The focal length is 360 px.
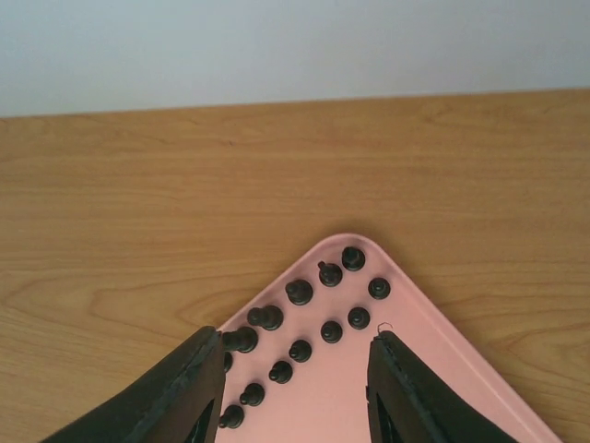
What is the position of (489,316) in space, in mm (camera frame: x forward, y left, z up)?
(243, -131, -64)

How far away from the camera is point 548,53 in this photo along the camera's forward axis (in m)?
0.242

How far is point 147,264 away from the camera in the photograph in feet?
1.061

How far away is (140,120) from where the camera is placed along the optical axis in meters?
0.373

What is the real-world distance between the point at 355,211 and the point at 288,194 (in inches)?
2.33

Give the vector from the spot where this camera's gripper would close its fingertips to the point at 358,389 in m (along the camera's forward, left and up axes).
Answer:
(0.154, -0.042, -0.083)

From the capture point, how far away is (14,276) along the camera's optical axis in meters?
0.359

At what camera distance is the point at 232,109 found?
0.346 metres

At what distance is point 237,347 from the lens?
26.8 centimetres

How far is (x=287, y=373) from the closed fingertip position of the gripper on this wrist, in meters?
0.180

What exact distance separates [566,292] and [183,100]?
351 mm

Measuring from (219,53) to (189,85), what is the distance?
0.061 meters

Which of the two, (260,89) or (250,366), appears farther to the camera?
(260,89)

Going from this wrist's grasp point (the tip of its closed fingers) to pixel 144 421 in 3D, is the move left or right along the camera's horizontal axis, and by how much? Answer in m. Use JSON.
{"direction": "left", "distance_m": 0.023}

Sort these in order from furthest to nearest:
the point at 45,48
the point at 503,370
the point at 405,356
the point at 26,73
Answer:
the point at 26,73, the point at 45,48, the point at 503,370, the point at 405,356

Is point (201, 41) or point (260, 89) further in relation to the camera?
point (260, 89)

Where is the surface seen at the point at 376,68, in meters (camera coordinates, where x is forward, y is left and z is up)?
(0.276, -0.062, 0.117)

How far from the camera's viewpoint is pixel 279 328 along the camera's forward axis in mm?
274

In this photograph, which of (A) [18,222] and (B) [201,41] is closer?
(B) [201,41]

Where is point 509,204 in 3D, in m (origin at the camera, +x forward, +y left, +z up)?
(0.259, -0.154, 0.012)

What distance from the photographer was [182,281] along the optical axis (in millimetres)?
309

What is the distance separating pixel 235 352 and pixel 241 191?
0.133 m

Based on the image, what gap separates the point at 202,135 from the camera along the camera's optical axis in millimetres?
347

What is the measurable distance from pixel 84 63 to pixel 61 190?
137 mm

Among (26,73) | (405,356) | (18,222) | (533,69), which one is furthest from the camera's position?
(18,222)

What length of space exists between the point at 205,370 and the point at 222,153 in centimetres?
27.8

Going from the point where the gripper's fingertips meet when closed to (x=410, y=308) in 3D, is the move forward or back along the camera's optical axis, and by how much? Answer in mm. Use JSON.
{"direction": "forward", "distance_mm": 159}
